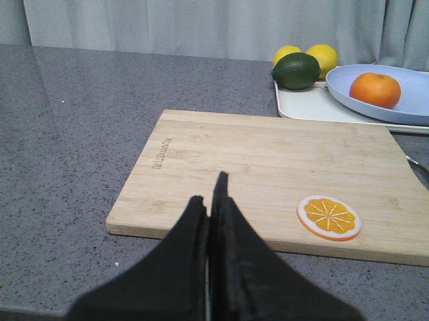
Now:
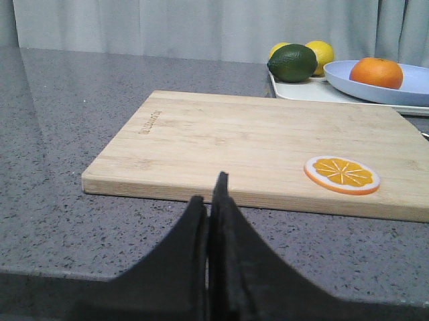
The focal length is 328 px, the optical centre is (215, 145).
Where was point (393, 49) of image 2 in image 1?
[399, 49]
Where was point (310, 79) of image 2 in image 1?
[314, 85]
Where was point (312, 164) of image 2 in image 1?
[304, 206]
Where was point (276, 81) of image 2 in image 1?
[280, 90]
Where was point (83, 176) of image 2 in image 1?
[107, 222]
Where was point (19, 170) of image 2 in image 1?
[51, 208]
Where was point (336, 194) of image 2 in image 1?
[322, 240]
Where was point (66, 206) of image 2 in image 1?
[94, 248]
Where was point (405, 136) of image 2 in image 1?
[393, 166]
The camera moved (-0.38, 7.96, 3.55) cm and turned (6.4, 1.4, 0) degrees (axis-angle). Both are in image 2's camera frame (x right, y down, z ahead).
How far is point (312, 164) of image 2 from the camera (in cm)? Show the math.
In image 1: (304, 206)
Lens distortion: small
With the camera's turn undone = (304, 206) rotated by (-6.4, -1.4, 0) degrees = (298, 244)
Disparity in y = 244 − 164 = 80 px
Pixels from centre = 244 − 145 = 99 px
Depth = (focal length × move down − pixels from centre × move ahead) ÷ disparity = (328 × 7.96 − 99 × 3.55) ÷ 80 = (2610.88 − 351.45) ÷ 80 = 2259.43 ÷ 80 = 28.2 cm
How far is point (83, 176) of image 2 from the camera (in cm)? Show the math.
In image 1: (107, 222)
Lens distortion: small
With the camera's turn undone = (107, 222) rotated by (-6.4, -1.4, 0) degrees = (94, 263)
Disparity in y = 263 − 176 = 87 px
Pixels from centre = 263 − 145 = 118 px
Depth = (focal length × move down − pixels from centre × move ahead) ÷ disparity = (328 × 7.96 − 118 × 3.55) ÷ 87 = (2610.88 − 418.9) ÷ 87 = 2191.98 ÷ 87 = 25.2 cm
